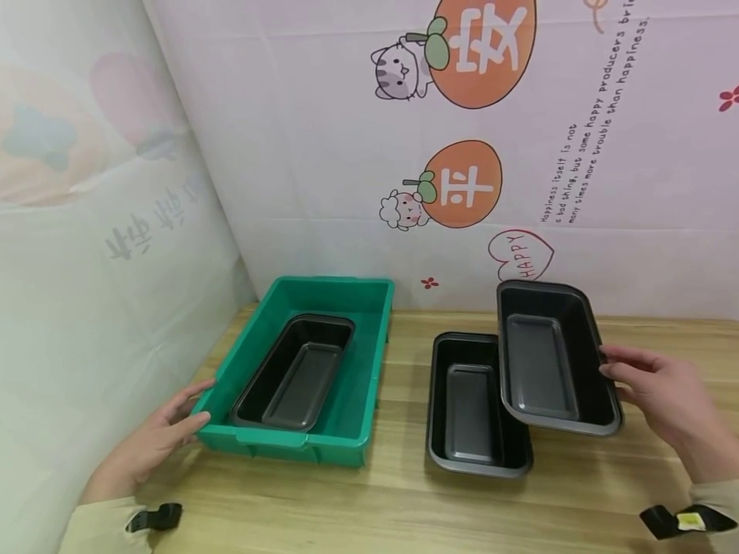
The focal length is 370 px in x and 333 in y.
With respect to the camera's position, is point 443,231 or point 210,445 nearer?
point 210,445

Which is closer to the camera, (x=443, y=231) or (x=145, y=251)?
(x=145, y=251)

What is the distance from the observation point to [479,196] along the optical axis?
59.2cm

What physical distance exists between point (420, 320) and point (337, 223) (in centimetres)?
28.1

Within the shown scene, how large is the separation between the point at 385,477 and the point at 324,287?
0.382m

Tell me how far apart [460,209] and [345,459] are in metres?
0.452

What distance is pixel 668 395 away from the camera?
37.6 centimetres

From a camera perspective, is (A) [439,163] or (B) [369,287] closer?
(A) [439,163]

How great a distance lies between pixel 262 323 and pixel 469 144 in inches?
19.08

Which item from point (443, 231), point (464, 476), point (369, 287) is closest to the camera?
point (464, 476)

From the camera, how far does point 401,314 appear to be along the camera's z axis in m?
0.786

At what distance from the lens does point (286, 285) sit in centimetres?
73.6

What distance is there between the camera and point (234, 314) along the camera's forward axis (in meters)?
0.792

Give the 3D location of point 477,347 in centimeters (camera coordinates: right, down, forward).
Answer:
(19.3, 14.0, 65.4)

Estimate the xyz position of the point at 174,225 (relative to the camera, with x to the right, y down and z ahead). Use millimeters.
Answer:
(-298, -88, 561)

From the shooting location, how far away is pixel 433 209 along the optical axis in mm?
615

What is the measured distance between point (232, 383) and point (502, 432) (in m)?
0.419

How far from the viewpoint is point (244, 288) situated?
0.812 metres

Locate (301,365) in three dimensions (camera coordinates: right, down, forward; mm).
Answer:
(-122, 178, 662)

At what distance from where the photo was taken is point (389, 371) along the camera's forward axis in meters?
0.644

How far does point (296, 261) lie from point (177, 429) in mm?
386

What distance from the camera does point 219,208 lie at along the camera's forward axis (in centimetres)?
68.2

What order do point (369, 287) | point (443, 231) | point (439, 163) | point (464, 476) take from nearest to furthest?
point (464, 476) → point (439, 163) → point (443, 231) → point (369, 287)
